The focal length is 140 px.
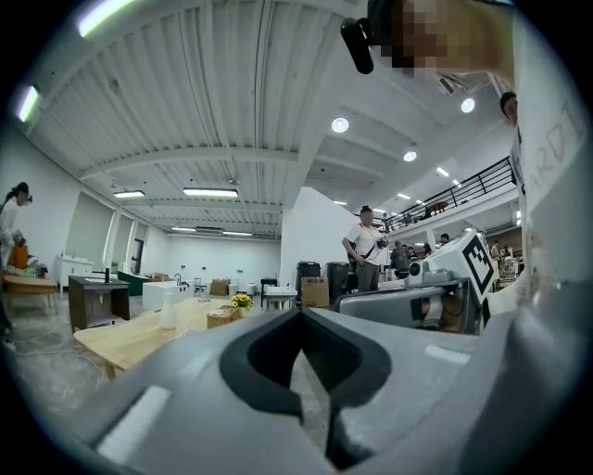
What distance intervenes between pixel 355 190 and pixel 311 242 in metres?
6.258

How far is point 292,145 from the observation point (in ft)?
6.192

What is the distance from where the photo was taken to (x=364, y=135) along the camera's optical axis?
15.242ft

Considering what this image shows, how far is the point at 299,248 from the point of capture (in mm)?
3678

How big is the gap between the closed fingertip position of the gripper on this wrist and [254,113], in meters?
2.091

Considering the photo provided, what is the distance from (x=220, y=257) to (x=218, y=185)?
11.599 ft

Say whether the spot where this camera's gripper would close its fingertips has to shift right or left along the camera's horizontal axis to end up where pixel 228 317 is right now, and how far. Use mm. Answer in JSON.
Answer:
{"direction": "left", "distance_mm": 412}

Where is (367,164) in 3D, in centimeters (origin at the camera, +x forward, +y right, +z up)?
(620.0, 349.8, 375.2)

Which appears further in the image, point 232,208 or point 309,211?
point 309,211

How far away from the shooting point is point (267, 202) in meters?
3.719

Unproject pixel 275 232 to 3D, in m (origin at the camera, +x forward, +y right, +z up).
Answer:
(5.481, -0.898, 0.244)

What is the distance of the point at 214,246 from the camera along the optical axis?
536.0 cm

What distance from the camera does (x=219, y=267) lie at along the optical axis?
526.1 centimetres

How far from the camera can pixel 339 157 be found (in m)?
5.892

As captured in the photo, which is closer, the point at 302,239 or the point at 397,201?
the point at 302,239

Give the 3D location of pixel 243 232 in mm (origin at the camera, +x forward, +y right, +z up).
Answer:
(5249, -2153, 241)

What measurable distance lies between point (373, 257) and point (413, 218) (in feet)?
21.045

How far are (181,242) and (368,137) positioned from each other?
8980 mm

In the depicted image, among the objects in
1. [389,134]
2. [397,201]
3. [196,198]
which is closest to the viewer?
[196,198]

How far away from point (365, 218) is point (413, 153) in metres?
4.945

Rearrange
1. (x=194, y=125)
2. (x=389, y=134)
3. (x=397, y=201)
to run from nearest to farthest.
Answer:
(x=194, y=125) < (x=389, y=134) < (x=397, y=201)

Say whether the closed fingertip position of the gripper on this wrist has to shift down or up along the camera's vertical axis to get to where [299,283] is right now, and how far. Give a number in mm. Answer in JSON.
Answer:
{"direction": "down", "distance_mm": 1026}

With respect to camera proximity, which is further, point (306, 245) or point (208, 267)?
point (208, 267)

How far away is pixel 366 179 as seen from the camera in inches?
284.91

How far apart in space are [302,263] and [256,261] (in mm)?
2952

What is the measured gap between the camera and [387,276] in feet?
12.039

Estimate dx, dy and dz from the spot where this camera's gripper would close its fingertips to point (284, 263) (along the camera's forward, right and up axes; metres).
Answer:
(3.240, -0.334, -0.564)
